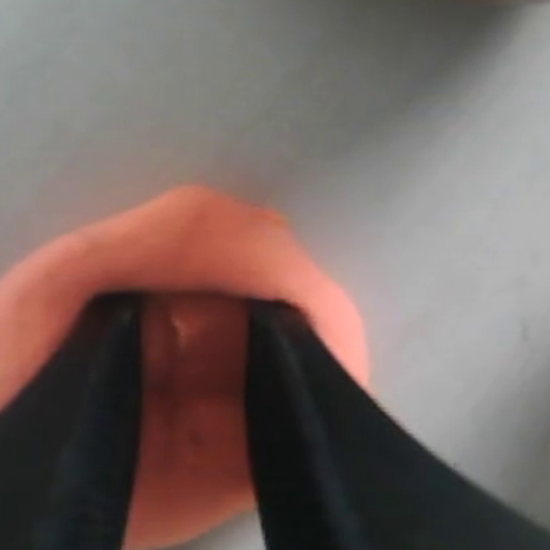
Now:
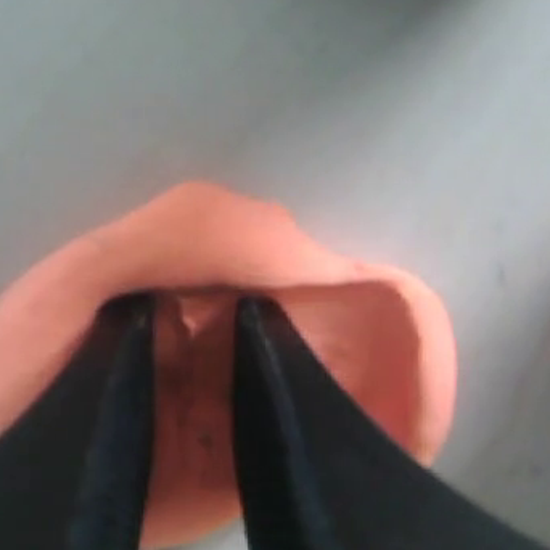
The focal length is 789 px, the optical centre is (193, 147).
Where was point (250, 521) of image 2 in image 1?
on the gripper
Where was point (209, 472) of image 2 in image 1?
moved
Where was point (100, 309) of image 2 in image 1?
moved
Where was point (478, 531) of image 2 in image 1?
on the gripper
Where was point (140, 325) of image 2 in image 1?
on the gripper
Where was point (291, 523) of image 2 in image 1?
on the gripper
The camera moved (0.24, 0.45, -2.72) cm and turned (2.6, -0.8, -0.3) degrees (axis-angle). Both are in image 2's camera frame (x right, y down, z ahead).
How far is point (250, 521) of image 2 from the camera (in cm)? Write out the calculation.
Match in image 1: it moves with the camera, so can't triangulate
Estimated depth ≈ 9.9 cm
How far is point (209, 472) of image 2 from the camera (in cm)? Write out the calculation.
Match in image 1: it moved, so can't triangulate
Estimated depth ≈ 11.4 cm
